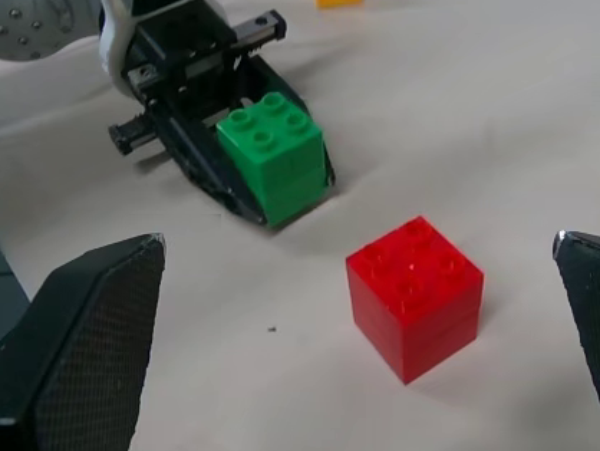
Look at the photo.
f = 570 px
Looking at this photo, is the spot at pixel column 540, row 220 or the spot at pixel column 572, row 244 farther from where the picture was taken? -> The spot at pixel column 540, row 220.
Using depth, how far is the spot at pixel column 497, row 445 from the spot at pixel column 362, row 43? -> 229mm.
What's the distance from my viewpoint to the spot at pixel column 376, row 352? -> 189mm.
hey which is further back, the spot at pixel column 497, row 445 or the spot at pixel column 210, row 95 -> The spot at pixel column 210, row 95.
